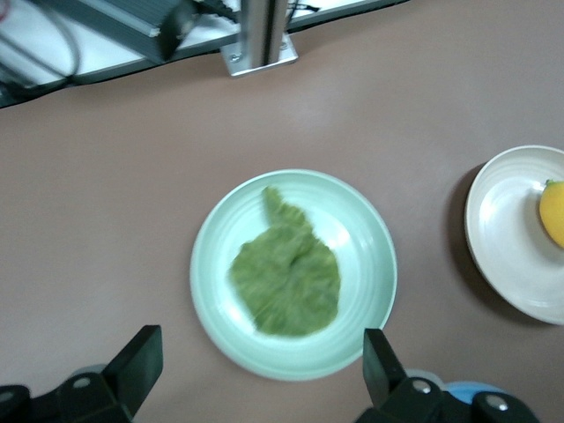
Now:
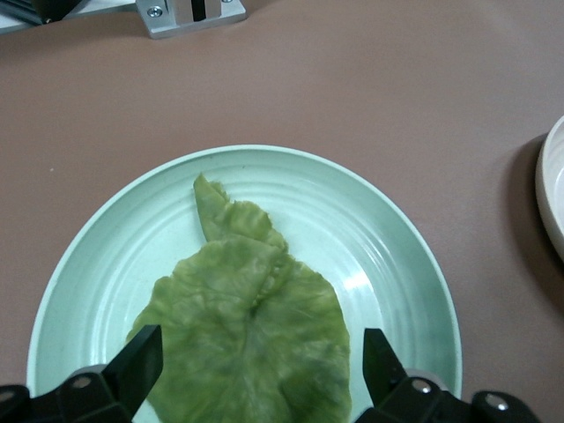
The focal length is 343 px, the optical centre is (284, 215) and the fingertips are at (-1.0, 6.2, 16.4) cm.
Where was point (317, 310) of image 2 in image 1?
[325, 265]
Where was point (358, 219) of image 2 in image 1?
[354, 217]
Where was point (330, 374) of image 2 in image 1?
[329, 297]
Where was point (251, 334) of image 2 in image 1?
[291, 274]
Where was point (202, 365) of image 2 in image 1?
[267, 286]
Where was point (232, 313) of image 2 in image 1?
[282, 263]
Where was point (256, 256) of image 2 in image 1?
[295, 235]
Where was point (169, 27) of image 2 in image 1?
[244, 71]
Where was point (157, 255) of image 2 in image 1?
[242, 229]
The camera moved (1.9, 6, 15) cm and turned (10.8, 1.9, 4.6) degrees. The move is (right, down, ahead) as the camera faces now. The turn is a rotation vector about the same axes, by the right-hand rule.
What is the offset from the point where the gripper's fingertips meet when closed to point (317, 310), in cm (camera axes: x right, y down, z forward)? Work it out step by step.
Match in image 1: (325, 265)
Lens distortion: small
With the camera's turn undone = (325, 265) rotated by (-10.8, -1.9, -4.6) degrees = (322, 330)
Shift in y = 330 - 310 = 20 px
Pixels from centre = 330 - 215 = 115 px
Depth = (focal length * move down - pixels from centre * move ahead) / shift = (343 * 6 - 115 * 15) / 20 = (2058 - 1725) / 20 = 333 / 20 = 16.6 cm
Right of the camera = (x - centre x) * depth / focal length = (317 - 284) * 16.6 / 343 = 1.6 cm
Down from the camera = (y - centre y) * depth / focal length = (310 - 215) * 16.6 / 343 = 4.6 cm
Offset = (right, down, depth) - fingertips = (1.6, 4.6, 16.6) - (-1.0, 6.2, 16.4) = (2.6, -1.6, 0.2) cm
If I closed now, would that point be between the fingertips? maybe
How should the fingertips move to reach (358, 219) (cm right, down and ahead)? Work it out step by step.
Match in image 1: (354, 217)
Lens distortion: small
With the camera's turn undone = (354, 217) rotated by (-10.8, -1.9, -4.6) degrees = (346, 277)
Shift in y = 277 - 219 = 58 px
Pixels from centre = 277 - 215 = 62 px
Depth = (focal length * move down - pixels from centre * move ahead) / shift = (343 * 6 - 62 * 15) / 58 = (2058 - 930) / 58 = 1128 / 58 = 19.4 cm
Right of the camera = (x - centre x) * depth / focal length = (358 - 284) * 19.4 / 343 = 4.2 cm
Down from the camera = (y - centre y) * depth / focal length = (219 - 215) * 19.4 / 343 = 0.2 cm
Offset = (right, down, depth) - fingertips = (4.2, 0.2, 19.4) - (-1.0, 6.2, 16.4) = (5.2, -6.0, 3.0) cm
If I closed now, would that point be between the fingertips? no
